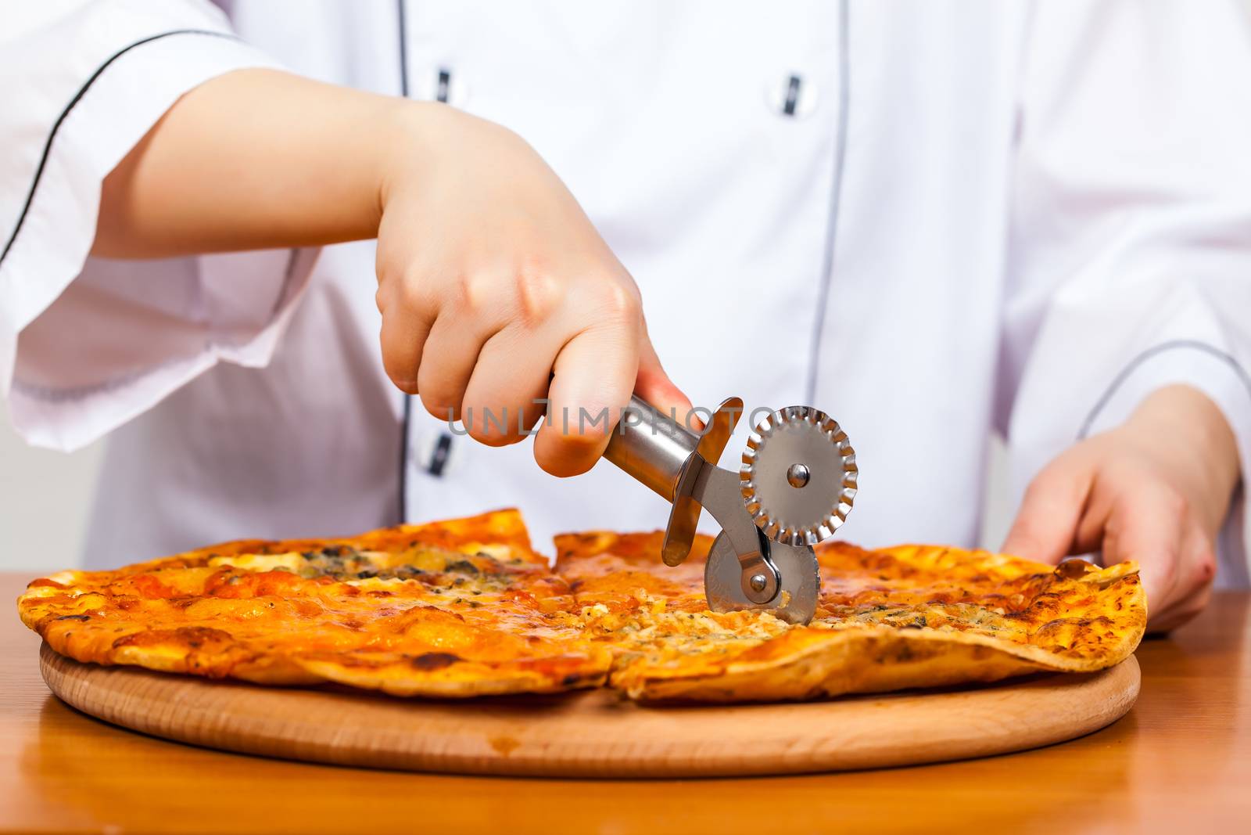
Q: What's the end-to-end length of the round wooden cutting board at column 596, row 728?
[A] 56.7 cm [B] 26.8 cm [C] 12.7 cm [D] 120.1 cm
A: [B]
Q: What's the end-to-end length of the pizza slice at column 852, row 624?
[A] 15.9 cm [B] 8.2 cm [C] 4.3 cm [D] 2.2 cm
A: [A]
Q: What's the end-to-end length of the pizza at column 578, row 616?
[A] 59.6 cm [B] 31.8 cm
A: [B]
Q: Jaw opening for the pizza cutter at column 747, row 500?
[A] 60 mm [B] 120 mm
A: [A]
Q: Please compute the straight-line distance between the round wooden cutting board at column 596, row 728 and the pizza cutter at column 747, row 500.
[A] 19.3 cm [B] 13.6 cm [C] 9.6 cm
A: [C]
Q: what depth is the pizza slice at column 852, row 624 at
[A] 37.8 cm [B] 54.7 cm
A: [B]
